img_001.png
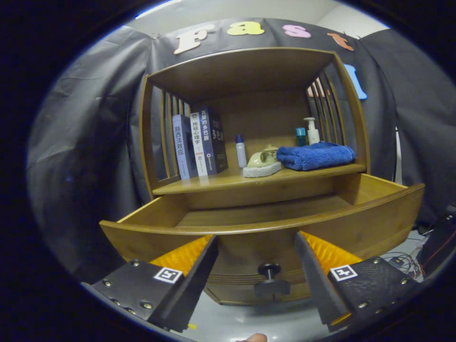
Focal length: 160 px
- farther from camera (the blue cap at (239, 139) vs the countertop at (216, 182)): the blue cap
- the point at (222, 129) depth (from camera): 64.8 cm
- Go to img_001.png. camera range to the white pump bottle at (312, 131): 50.3 cm
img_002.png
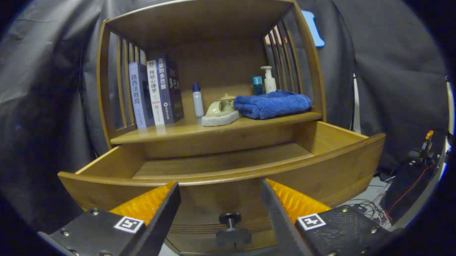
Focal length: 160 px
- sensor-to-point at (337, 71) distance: 74.0 cm
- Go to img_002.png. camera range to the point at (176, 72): 60.9 cm
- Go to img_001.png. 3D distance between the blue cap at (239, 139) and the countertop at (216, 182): 27.5 cm
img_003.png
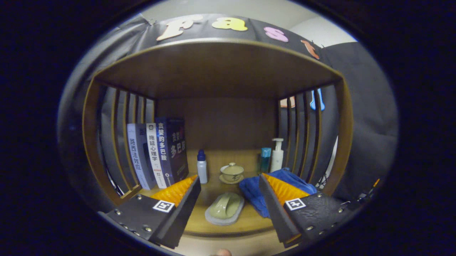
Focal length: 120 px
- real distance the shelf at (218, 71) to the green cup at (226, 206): 33.0 cm
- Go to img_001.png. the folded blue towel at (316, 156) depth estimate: 30.1 cm
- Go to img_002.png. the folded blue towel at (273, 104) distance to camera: 36.4 cm
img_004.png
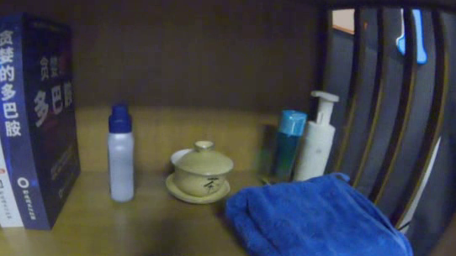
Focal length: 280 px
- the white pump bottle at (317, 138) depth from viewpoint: 39.5 cm
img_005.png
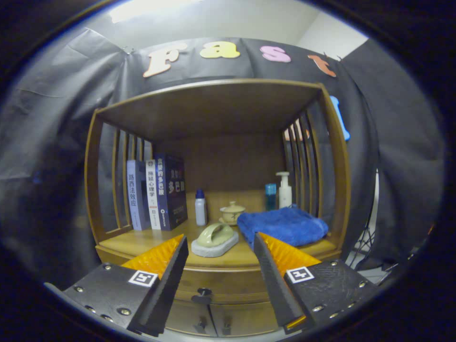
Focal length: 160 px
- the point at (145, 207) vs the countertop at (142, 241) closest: the countertop at (142, 241)
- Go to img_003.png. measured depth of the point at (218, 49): 13.7 cm
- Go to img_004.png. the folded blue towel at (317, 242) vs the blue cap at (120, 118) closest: the folded blue towel
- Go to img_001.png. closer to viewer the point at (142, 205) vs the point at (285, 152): the point at (285, 152)
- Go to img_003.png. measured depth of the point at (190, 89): 33.0 cm
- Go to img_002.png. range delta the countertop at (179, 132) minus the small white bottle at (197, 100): -22.1 cm
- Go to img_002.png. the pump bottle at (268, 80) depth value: 58.1 cm
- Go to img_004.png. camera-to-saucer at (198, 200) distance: 33.4 cm
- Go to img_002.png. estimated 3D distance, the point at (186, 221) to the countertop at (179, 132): 22.4 cm
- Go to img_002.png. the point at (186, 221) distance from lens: 15.8 cm
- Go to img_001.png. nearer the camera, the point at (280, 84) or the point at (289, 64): the point at (289, 64)
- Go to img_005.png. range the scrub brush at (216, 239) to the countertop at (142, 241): 20.7 cm
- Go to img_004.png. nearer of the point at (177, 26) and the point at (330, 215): the point at (330, 215)
